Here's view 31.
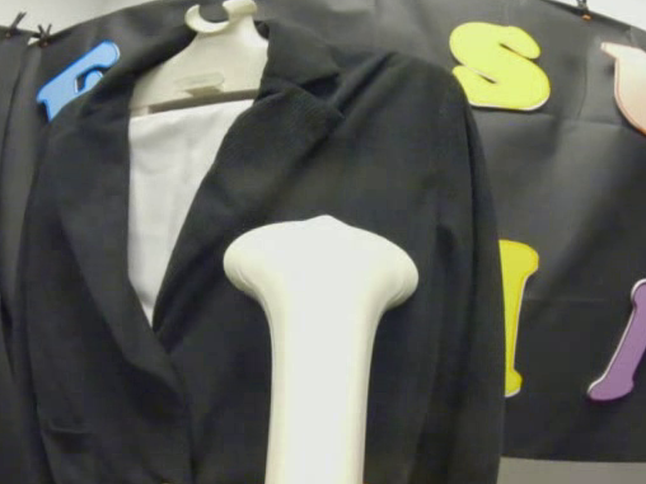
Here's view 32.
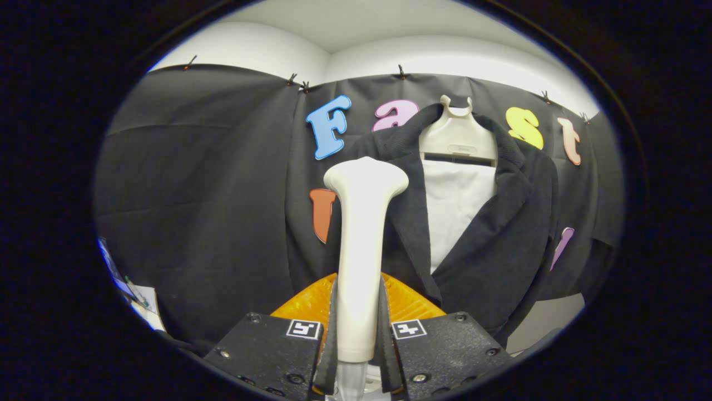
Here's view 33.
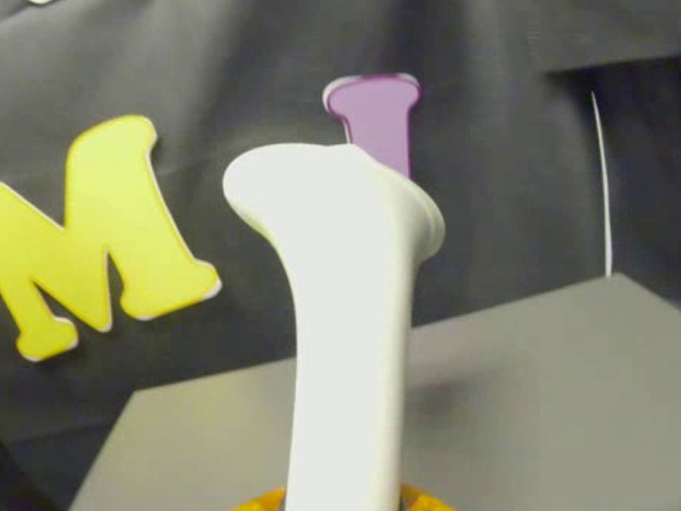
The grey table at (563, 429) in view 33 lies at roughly 24.5 cm from the camera.
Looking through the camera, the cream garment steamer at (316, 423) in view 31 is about 11.3 cm away.
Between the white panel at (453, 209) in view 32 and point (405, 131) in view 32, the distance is 15.3 cm.
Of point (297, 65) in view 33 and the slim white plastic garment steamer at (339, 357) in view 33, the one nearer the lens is the slim white plastic garment steamer at (339, 357) in view 33.
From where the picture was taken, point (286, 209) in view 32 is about 84.2 cm away.
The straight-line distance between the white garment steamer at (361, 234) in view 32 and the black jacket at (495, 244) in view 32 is 20.7 cm.
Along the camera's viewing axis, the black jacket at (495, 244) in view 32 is 19.5 cm out.
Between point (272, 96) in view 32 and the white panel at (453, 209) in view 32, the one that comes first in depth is the white panel at (453, 209) in view 32.
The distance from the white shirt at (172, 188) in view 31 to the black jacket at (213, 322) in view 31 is 12.0 cm.
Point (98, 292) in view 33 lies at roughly 58.8 cm from the camera.
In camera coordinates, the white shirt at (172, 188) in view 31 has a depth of 29.3 cm.
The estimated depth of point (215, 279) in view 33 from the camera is 62.7 cm.
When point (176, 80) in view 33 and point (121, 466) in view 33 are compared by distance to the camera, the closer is point (121, 466) in view 33.
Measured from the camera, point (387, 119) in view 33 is 60.6 cm away.
